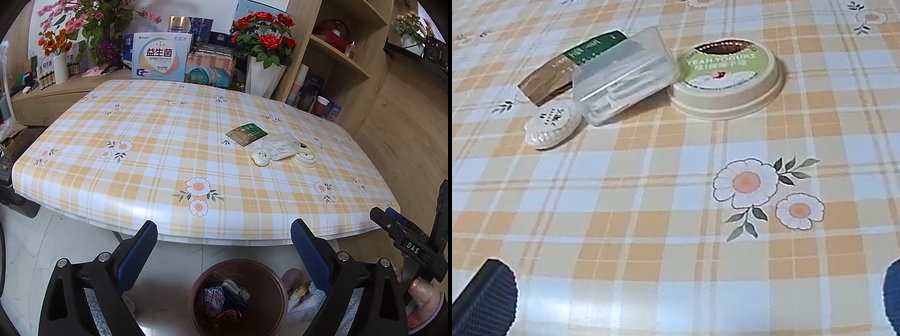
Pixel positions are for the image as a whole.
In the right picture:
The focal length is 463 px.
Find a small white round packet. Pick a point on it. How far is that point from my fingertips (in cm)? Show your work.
Where the fingertips would meet: at (706, 263), depth ≈ 12.9 cm
Small white round packet: at (550, 121), depth ≈ 32.6 cm
Ahead = object depth - fingertip depth = 32.6 - 12.9 = 19.7 cm
Right of the fingertips ≈ -11.2 cm
Down from the fingertips ≈ -4.7 cm
Distance = √(ahead² + right² + down²) = √(19.7² + (-11.2)² + (-4.7)²) = 23.1 cm
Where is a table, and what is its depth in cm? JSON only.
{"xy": [625, 256], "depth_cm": 24.2}
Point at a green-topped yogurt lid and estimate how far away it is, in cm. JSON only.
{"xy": [728, 77], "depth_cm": 32.6}
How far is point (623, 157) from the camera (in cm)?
30.6
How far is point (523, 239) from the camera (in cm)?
26.2
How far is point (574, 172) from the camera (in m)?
0.30
